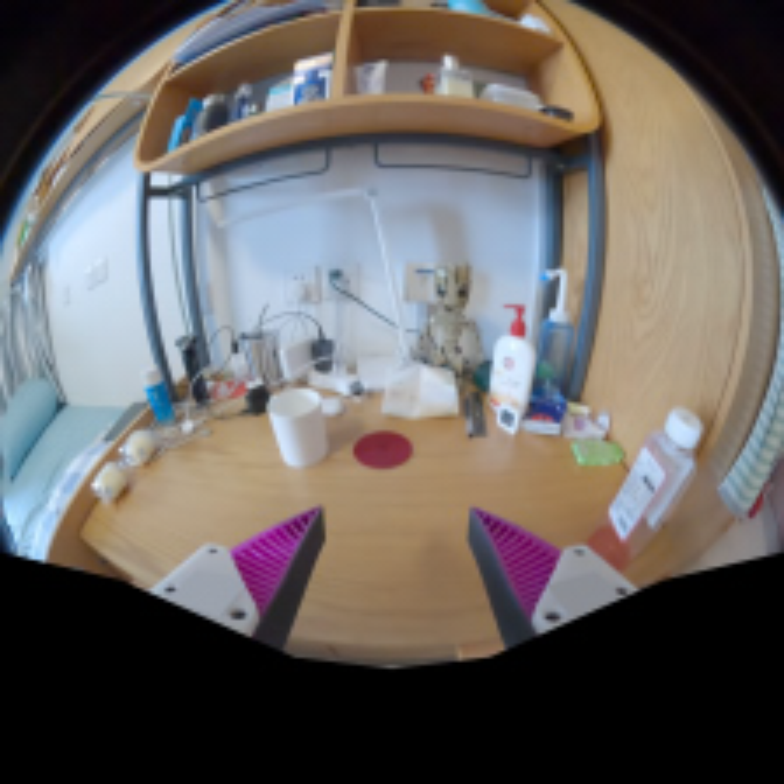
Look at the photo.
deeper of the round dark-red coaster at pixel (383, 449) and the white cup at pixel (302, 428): the round dark-red coaster
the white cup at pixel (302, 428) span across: 66 mm
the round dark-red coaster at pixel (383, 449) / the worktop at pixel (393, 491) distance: 85 mm
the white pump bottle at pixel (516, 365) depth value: 460 mm
